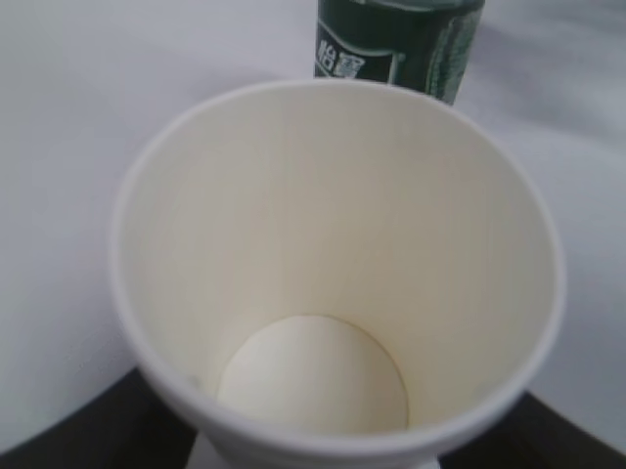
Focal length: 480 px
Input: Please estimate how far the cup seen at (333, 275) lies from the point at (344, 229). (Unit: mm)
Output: roughly 21 millimetres
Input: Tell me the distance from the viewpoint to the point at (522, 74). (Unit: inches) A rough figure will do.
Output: Around 11 inches.
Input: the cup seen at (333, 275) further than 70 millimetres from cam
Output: Yes
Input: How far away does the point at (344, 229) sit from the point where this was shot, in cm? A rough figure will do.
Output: I'd estimate 13 centimetres.
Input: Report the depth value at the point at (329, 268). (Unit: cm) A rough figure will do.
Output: 14 centimetres from the camera.
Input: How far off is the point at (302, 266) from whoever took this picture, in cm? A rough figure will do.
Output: Estimated at 14 centimetres.
